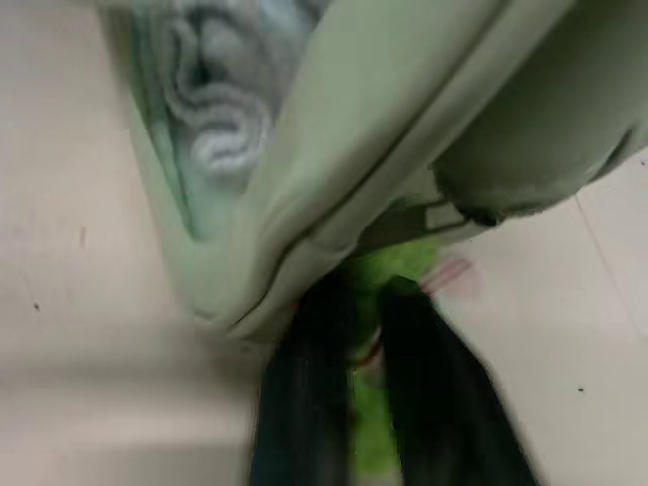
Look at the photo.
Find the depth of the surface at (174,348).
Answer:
10.7 cm
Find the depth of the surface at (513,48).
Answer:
4.8 cm
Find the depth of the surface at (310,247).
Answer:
6.5 cm
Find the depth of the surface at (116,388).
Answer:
10.0 cm
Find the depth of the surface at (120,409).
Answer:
9.8 cm
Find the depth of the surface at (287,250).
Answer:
6.5 cm
